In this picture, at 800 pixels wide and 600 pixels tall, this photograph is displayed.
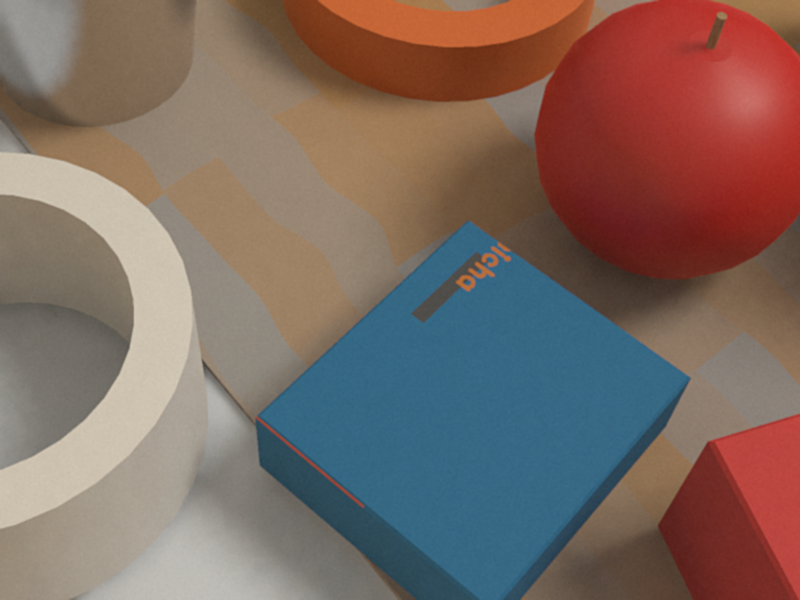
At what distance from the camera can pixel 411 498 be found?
0.907 ft

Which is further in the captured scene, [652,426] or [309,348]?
[309,348]

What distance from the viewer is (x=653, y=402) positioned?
294 mm

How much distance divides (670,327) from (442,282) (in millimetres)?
73

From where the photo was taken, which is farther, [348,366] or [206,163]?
[206,163]

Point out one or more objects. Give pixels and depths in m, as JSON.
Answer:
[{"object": "box", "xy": [468, 423], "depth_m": 0.288}]

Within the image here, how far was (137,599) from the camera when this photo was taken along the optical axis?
0.291m

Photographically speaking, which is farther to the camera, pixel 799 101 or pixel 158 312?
pixel 799 101

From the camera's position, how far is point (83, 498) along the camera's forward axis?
0.254 meters

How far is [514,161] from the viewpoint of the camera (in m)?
0.370

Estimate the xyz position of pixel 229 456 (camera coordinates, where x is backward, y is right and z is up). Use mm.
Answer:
(-313, -44, -41)

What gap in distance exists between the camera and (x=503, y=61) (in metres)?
0.372

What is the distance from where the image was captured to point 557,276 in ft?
1.140

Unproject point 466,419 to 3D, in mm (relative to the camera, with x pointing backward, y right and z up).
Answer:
(-289, 16, -29)

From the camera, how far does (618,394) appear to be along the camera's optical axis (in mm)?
295

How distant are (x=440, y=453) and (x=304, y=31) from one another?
0.167 m

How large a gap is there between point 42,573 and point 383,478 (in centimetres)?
7.9

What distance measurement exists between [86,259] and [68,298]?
0.027 metres
